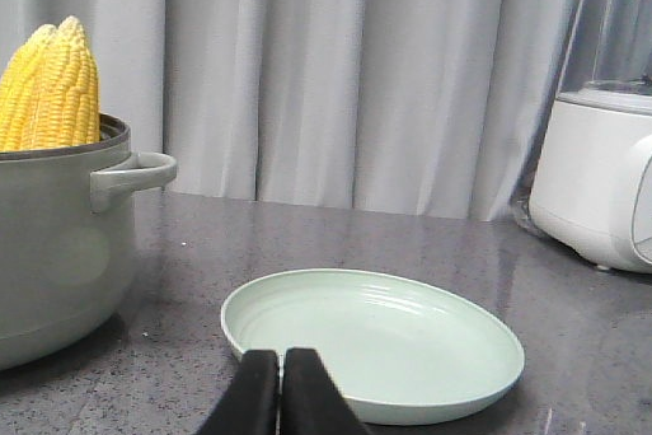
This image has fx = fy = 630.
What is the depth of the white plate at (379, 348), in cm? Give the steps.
True span: about 18.8 cm
Edge pixels: (221, 313), (516, 379)
Apparent span = sqrt((516 - 221)^2 + (379 - 313)^2) = 302 px
Depth = focal length * true span / apparent span = 630 * 18.8 / 302 = 39.2 cm
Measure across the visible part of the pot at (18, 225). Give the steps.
True span: about 11.9 cm
Edge pixels: (6, 153), (40, 356)
Apparent span = sqrt((40 - 6)^2 + (356 - 153)^2) = 206 px
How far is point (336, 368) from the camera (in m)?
0.41
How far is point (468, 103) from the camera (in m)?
0.79
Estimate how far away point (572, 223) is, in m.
0.68
